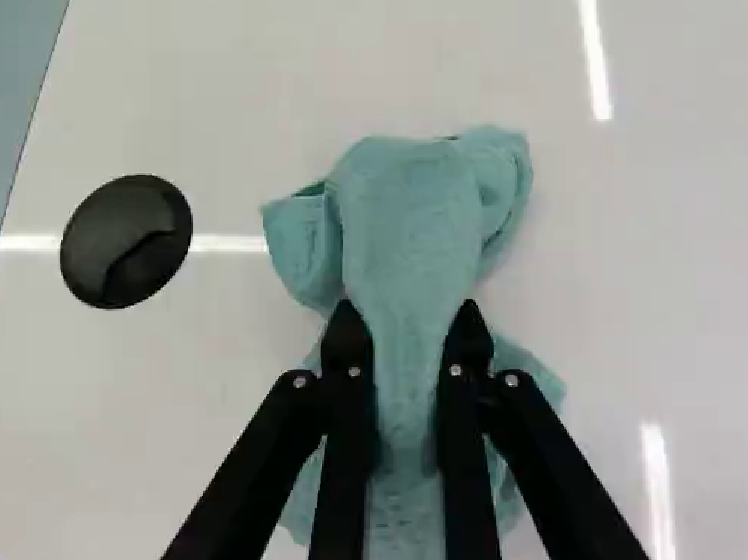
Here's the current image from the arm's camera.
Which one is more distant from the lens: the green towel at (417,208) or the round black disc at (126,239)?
The round black disc.
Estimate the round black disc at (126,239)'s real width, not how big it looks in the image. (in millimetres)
91 millimeters.
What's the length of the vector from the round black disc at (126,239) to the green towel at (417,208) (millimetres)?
207 millimeters.
